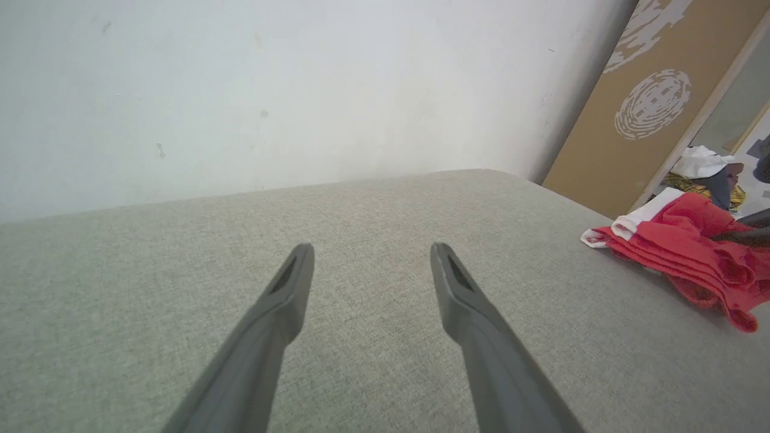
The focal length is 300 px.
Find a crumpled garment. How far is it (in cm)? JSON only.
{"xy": [686, 252], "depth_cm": 25.6}
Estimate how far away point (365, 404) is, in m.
0.131
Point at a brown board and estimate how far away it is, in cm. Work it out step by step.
Pixel: (649, 102)
Opposite edges: (608, 61), (694, 117)
Span in the image = √((694 − 608)² + (117 − 61)²) = 103 px
Physical span ≈ 25.3 cm
Distance = focal length × physical span ÷ span in the image = 300 × 25.3 ÷ 103 = 73.7 cm
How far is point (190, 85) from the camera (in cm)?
34.2
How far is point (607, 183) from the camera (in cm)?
85.2
